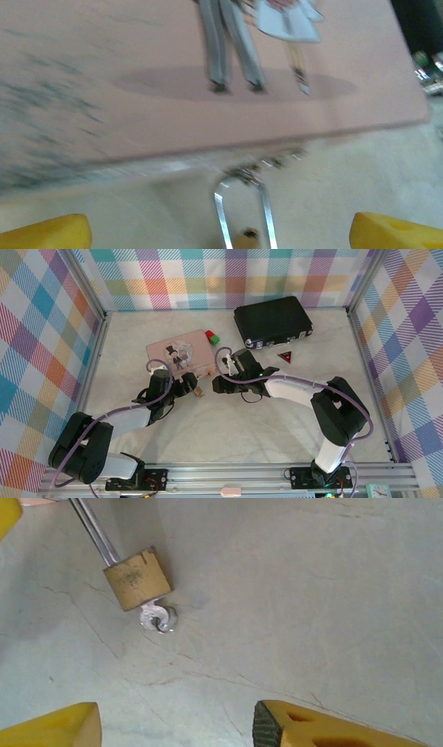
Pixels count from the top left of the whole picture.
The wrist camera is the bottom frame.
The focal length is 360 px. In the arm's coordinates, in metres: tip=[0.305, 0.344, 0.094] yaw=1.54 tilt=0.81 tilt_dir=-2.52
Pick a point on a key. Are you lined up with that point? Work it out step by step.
Key: pixel (157, 616)
Going straight down, the gripper lands at: (270, 688)
Offset right in the picture ≈ -0.059 m
Offset up in the picture ≈ 0.034 m
Picture right, in the arm's axes = (cos(yaw), sin(yaw)) = (cos(1.54), sin(1.54)) = (0.031, 1.000)
Picture up, in the arm's axes = (-sin(yaw), cos(yaw)) = (-1.000, 0.031)
Move = offset right · picture right + offset up · picture up = -0.059 · (0.031, 1.000) + 0.034 · (-1.000, 0.031) = (-0.036, -0.058) m
Goal = tip + move = (0.305, 0.344) + (-0.036, -0.058) = (0.269, 0.286) m
Length of the move = √((-0.036)² + (-0.058)²) = 0.068 m
Lined up (within 0.02 m)? 0.068 ≥ 0.02, so no
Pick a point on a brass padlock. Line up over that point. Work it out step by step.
Brass padlock: pixel (138, 580)
Going straight down, the gripper lands at: (270, 688)
Offset right in the picture ≈ -0.060 m
Offset up in the picture ≈ 0.052 m
Picture right, in the arm's axes = (cos(yaw), sin(yaw)) = (cos(1.54), sin(1.54)) = (0.031, 1.000)
Picture up, in the arm's axes = (-sin(yaw), cos(yaw)) = (-1.000, 0.031)
Move = offset right · picture right + offset up · picture up = -0.060 · (0.031, 1.000) + 0.052 · (-1.000, 0.031) = (-0.054, -0.058) m
Goal = tip + move = (0.305, 0.344) + (-0.054, -0.058) = (0.251, 0.286) m
Length of the move = √((-0.054)² + (-0.058)²) = 0.079 m
Already lined up (within 0.02 m)? 0.079 ≥ 0.02, so no
